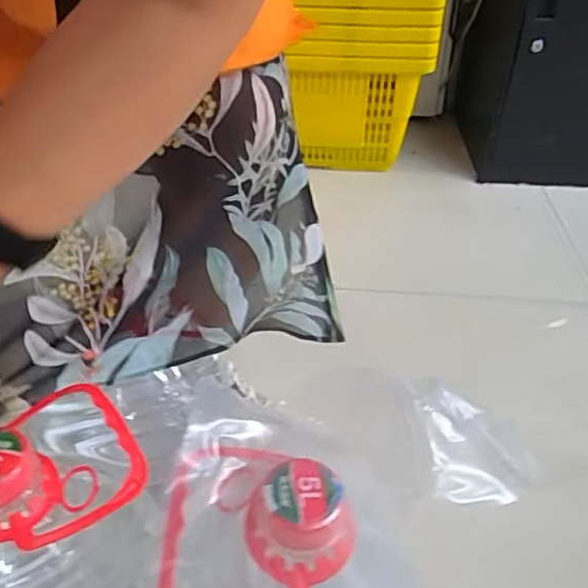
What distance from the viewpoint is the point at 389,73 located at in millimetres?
1124

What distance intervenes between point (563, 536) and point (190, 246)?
551 millimetres

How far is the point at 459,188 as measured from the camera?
4.204 ft

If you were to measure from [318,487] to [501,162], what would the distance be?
3.500 ft

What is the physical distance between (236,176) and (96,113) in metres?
0.139

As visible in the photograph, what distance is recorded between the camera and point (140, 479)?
32.5cm

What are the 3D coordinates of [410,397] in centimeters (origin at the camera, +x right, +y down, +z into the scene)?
(8.7, 7.6, 46.7)

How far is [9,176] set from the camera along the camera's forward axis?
27.2 cm

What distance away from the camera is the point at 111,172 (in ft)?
0.930

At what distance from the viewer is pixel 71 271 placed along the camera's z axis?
1.309ft

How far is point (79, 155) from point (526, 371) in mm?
736

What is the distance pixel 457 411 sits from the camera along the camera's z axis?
479mm

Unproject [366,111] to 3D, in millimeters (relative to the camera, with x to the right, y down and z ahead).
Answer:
(141, -361, 1195)

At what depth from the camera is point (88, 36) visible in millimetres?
264

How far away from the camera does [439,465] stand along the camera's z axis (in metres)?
0.427

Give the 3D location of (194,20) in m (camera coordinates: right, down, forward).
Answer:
(-0.043, -0.118, 0.259)

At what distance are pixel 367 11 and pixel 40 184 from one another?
0.946 metres
